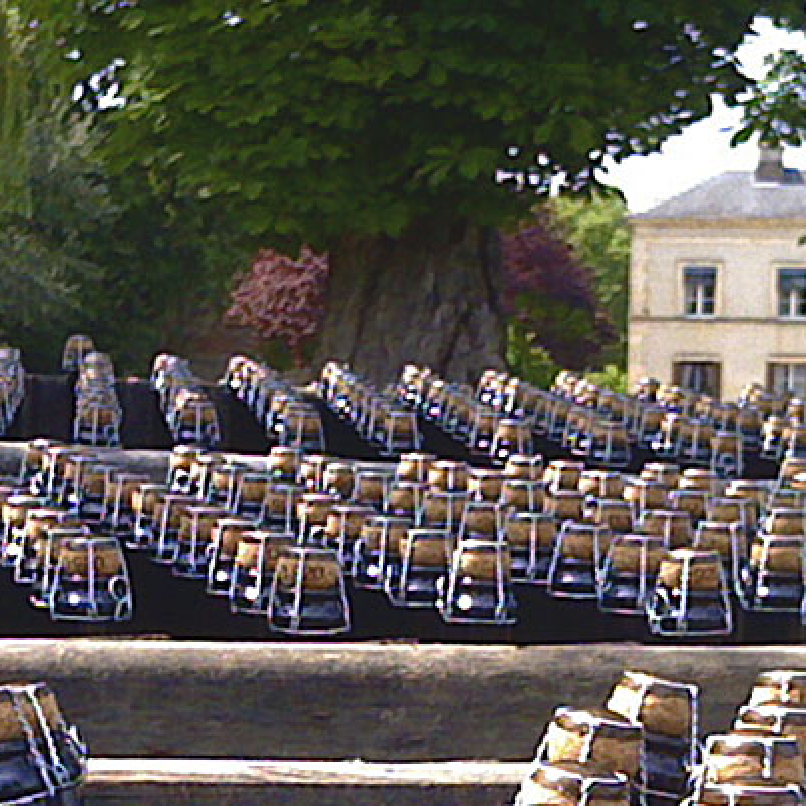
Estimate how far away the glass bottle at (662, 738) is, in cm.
206.1
